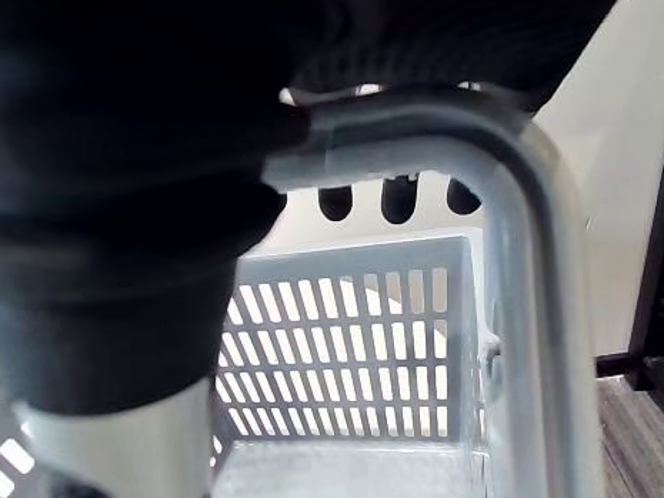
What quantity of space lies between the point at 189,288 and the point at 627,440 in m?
0.850

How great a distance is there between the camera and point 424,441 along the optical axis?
15.71 inches

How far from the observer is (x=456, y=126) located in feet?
0.228

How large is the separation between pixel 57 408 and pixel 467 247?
0.905 ft

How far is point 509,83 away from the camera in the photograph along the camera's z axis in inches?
3.03

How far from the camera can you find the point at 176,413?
0.069 m

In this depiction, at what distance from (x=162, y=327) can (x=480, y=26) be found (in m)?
0.062

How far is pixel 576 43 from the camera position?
6.9 cm

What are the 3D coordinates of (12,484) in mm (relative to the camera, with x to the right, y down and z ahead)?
(-209, 154, 265)

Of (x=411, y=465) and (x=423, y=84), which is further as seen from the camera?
(x=411, y=465)

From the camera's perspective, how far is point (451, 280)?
0.317 metres

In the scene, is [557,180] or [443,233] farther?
[443,233]

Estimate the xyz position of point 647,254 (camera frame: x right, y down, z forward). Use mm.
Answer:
(520, 11, 725)

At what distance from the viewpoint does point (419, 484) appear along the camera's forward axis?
0.371 m

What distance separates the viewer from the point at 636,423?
2.320ft

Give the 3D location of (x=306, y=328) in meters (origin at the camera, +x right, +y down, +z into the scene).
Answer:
(-0.022, 0.069, 0.365)

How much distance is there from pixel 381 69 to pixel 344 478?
1.310 ft

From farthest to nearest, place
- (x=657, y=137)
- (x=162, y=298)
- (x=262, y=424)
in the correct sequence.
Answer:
(x=657, y=137)
(x=262, y=424)
(x=162, y=298)

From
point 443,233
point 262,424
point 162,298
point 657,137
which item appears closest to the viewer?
point 162,298

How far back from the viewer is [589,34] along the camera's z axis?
0.068m

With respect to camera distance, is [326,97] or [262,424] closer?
[326,97]

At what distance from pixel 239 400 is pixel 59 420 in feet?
1.254
